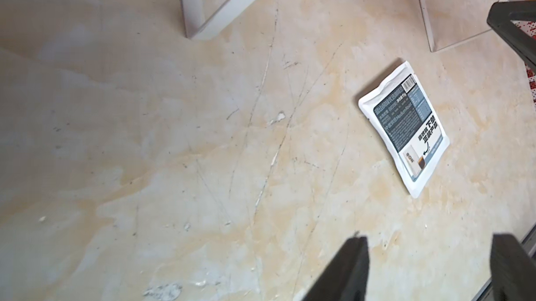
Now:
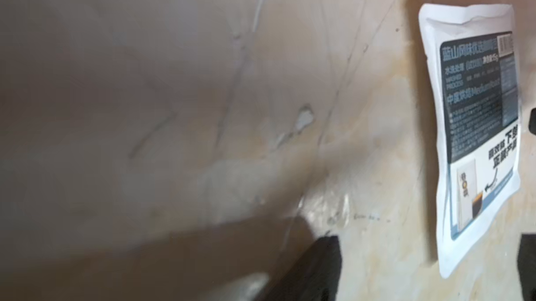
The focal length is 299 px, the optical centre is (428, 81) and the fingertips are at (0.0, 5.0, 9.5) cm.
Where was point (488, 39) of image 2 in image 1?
[396, 89]
